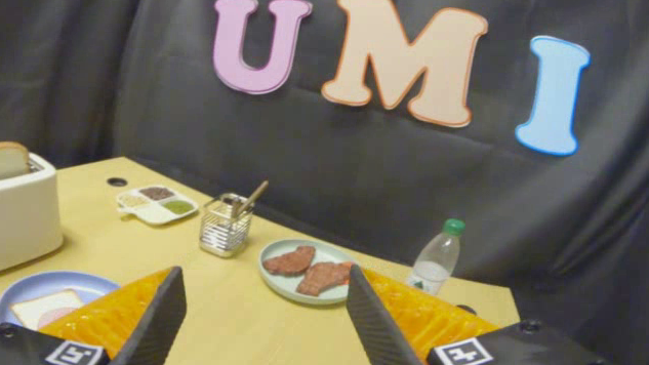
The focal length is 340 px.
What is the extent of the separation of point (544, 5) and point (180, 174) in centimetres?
117.5

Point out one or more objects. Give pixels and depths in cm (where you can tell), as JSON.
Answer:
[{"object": "small divided dish", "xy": [158, 204], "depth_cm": 70.6}, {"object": "bread slice", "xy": [49, 308], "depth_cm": 29.9}, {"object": "plastic bottle", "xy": [437, 259], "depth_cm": 48.0}, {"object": "wire holder", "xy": [225, 224]}, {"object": "pale plate", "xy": [273, 281], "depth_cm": 54.6}]

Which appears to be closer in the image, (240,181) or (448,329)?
(448,329)

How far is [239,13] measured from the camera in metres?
0.797

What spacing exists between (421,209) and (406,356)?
0.731m

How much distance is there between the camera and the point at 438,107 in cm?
71.5

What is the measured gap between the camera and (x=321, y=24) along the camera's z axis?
74.9 centimetres

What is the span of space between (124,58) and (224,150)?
0.529 meters

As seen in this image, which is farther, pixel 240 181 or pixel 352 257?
pixel 240 181

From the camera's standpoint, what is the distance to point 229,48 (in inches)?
32.87

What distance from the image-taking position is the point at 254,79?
33.02 inches

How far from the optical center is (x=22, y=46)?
54.7 cm

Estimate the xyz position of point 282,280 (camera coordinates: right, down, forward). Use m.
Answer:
(-0.071, 0.208, 0.592)

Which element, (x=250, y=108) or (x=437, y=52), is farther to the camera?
(x=250, y=108)

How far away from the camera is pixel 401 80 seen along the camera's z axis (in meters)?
0.726

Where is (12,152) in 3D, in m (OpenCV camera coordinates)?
(-0.415, -0.030, 0.307)

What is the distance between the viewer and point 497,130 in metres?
0.683

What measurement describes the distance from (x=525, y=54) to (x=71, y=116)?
4.149 feet
